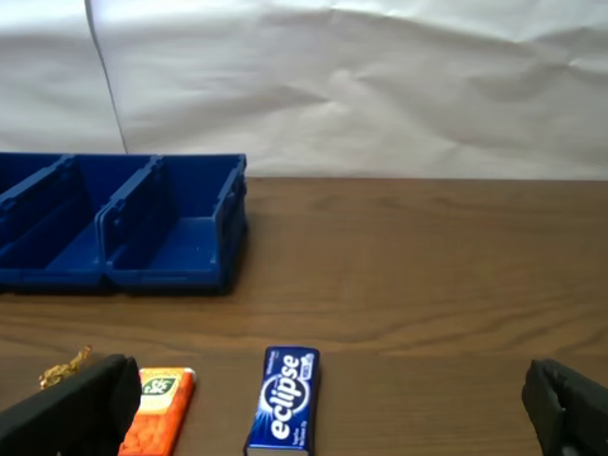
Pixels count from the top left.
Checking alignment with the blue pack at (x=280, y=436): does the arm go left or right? Left
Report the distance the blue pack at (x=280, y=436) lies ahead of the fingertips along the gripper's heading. Approx. 0.079 m
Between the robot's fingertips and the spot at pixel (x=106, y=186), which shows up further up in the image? The spot at pixel (x=106, y=186)
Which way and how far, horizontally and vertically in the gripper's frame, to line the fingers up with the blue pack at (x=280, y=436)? 0.033 m left, 0.141 m down
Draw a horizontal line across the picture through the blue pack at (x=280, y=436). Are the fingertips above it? Yes
